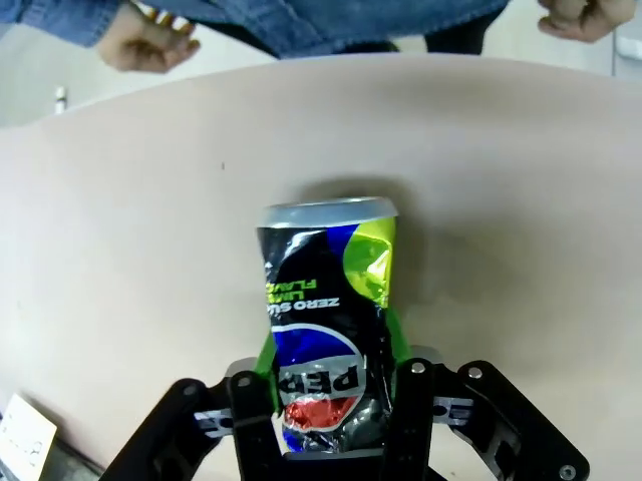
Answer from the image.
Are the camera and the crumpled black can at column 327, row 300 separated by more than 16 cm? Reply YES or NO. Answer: NO.
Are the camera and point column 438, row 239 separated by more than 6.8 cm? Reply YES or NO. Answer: YES.
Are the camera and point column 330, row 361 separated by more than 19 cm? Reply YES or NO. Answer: NO.
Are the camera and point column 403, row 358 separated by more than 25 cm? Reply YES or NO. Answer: NO.
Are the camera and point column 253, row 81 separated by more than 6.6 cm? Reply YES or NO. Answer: YES.
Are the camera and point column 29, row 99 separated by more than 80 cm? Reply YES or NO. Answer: YES.
